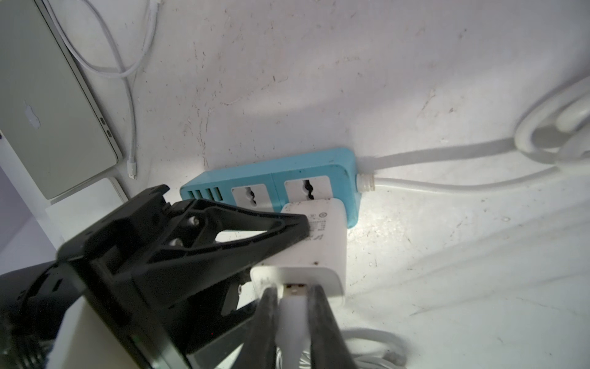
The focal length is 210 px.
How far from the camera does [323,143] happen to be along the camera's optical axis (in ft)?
0.538

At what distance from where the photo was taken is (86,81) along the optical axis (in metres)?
0.251

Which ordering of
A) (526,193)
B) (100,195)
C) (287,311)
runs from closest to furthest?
(287,311) < (526,193) < (100,195)

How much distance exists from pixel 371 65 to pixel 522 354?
23.1 cm

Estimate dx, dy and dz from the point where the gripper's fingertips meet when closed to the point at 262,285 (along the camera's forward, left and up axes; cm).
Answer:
(1.4, 1.6, -0.1)

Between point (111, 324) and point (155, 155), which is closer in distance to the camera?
point (111, 324)

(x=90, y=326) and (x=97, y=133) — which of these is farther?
(x=97, y=133)

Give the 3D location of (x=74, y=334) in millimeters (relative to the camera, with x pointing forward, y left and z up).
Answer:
(83, 87, -58)

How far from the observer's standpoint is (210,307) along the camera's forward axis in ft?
0.408

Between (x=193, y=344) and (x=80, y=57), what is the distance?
31.8 cm

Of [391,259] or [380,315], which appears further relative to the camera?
[380,315]

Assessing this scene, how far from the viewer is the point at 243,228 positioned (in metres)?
0.132

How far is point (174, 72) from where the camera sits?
19.7cm

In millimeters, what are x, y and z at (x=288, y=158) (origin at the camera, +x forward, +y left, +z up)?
(173, 3, 17)

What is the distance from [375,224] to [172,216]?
0.151m

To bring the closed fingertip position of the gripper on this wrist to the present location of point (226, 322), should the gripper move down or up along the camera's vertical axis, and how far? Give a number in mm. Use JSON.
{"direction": "down", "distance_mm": 24}

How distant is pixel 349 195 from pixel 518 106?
0.339 ft

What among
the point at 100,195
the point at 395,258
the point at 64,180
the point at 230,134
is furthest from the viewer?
the point at 64,180

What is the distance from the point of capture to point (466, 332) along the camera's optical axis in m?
0.170

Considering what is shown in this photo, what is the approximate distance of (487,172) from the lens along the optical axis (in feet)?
0.428

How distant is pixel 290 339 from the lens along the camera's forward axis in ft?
0.259

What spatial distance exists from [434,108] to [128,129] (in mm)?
314

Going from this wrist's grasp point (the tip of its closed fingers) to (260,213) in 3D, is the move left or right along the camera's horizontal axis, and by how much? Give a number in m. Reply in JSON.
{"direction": "left", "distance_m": 0.020}

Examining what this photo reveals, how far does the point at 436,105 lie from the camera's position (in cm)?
12.9

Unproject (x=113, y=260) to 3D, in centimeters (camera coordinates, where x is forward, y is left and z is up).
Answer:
(9.6, 8.2, -3.4)

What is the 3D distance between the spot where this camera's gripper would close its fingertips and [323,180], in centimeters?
7.2

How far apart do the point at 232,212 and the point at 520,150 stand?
0.175 meters
